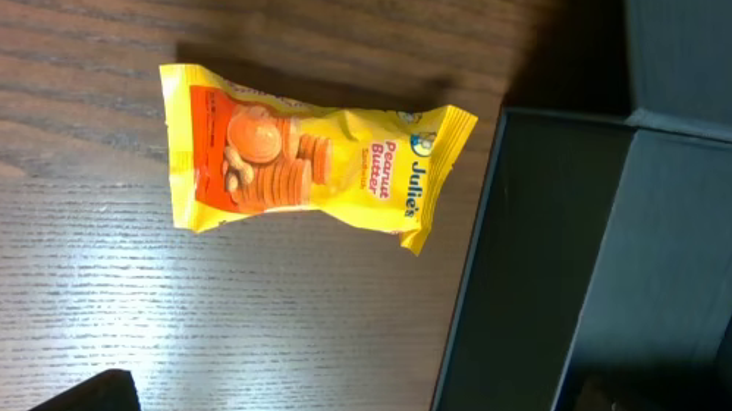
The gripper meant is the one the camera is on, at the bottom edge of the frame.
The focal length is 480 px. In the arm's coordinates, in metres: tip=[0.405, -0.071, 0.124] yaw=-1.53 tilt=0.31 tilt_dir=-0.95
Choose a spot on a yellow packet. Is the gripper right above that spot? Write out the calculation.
Yellow packet: pixel (272, 153)
Spot straight below the gripper: (275, 219)
Error right in the picture ≈ -0.004 m
Error up in the picture ≈ 0.035 m
Picture right, in the arm's axes = (cos(yaw), sin(yaw)) = (cos(-1.53), sin(-1.53)) = (0.041, -0.999)
Picture up, in the arm's axes = (-sin(yaw), cos(yaw)) = (0.999, 0.041)
Move = error right × picture right + error up × picture up = -0.004 × (0.041, -0.999) + 0.035 × (0.999, 0.041) = (0.035, 0.005) m
New position = tip + move = (0.405, -0.071) + (0.035, 0.005) = (0.440, -0.066) m
Length of the move = √(0.035² + 0.005²) = 0.035 m
Lined up (within 0.02 m)? 0.035 ≥ 0.02, so no
